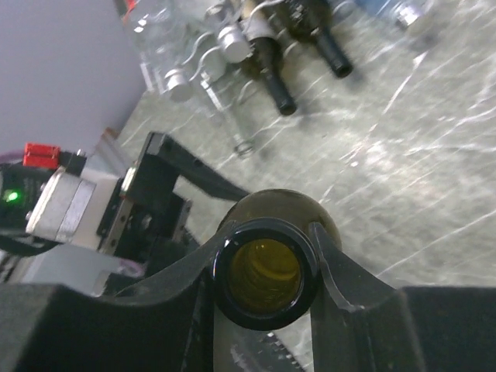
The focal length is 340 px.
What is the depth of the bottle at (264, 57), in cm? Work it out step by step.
True size: about 6.7 cm
Edges: (240, 64), (283, 53)
Size in the image = sqrt((283 - 240)^2 + (64 - 53)^2) = 44 px
Depth = focal length * true size / size in the image = 340 * 6.7 / 44 = 51.8 cm
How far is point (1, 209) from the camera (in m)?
0.24
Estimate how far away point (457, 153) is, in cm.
39.8
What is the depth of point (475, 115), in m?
0.40
